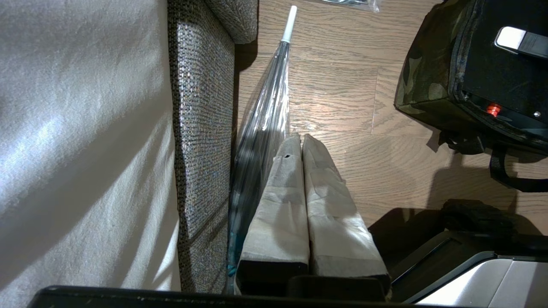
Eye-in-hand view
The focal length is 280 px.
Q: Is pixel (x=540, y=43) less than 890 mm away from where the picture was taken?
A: yes
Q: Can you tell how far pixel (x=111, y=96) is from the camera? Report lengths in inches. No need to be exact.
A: 6 in
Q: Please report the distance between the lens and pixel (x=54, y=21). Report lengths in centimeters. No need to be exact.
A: 11 cm
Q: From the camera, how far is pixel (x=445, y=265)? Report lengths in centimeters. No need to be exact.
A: 34 cm
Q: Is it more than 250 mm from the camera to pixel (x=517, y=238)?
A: yes
